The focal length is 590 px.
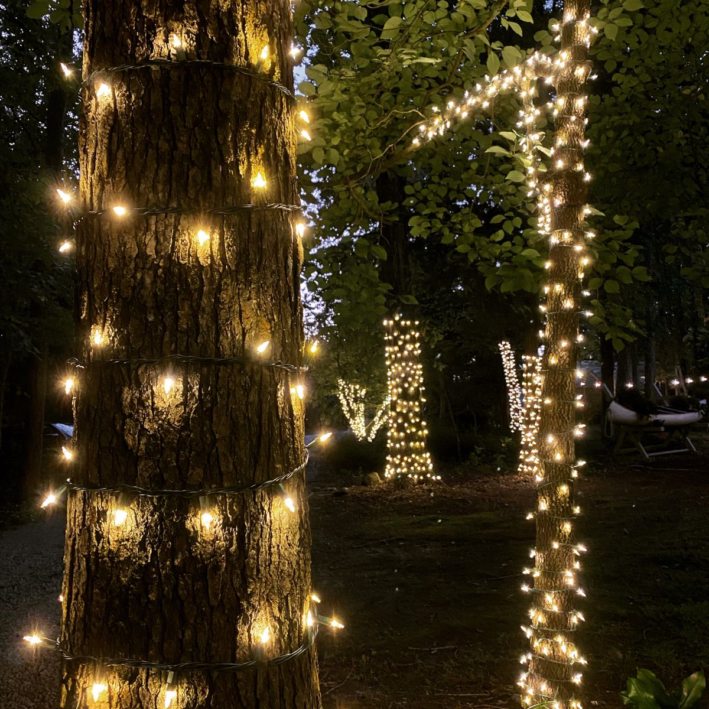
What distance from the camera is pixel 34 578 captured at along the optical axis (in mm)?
6840

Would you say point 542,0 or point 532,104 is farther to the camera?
point 542,0

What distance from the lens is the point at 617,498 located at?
9.14 m

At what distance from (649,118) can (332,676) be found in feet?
19.3

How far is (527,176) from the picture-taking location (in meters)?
3.48

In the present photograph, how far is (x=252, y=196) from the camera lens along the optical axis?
1611mm

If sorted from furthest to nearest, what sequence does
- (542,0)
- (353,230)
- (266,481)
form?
(542,0)
(353,230)
(266,481)

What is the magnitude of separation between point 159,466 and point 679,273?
16.1 m

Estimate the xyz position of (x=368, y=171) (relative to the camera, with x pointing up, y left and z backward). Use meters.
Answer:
(1.43, -0.11, -4.55)

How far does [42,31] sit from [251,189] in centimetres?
887

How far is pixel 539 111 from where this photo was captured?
3699mm

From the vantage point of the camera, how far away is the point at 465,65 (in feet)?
14.9

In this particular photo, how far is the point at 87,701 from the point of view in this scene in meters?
1.45

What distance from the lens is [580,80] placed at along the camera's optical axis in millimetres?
3078

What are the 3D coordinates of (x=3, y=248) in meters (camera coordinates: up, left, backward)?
(1.56, 5.18, -8.64)

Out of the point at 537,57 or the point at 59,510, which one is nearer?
the point at 537,57

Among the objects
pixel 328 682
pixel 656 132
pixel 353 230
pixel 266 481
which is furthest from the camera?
pixel 656 132

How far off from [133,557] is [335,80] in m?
3.41

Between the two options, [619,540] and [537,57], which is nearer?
[537,57]

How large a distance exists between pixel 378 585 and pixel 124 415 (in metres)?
4.76

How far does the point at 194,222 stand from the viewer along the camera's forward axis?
154 cm

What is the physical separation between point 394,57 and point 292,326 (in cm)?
280

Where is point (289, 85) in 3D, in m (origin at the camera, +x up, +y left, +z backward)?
(0.84, 0.20, -1.82)
